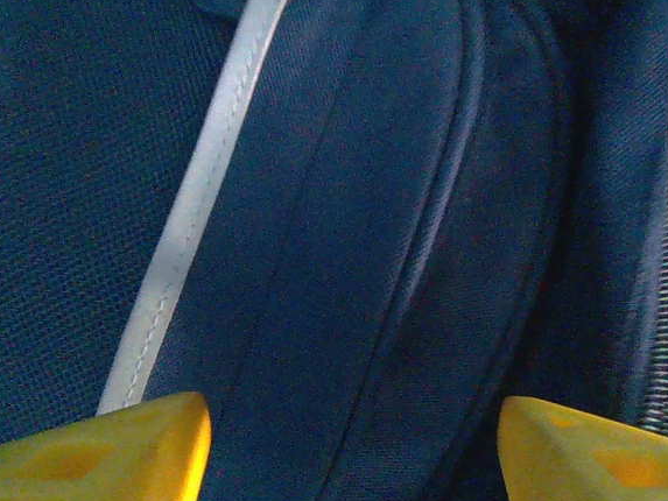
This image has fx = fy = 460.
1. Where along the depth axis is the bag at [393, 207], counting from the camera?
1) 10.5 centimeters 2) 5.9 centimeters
1
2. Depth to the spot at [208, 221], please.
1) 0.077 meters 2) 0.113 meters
2
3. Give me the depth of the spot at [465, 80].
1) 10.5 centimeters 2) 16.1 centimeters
1
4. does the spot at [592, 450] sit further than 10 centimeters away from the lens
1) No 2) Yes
1
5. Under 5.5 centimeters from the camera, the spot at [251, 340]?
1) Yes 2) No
2
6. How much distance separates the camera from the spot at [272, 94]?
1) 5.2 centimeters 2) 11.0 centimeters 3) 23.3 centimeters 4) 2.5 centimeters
2
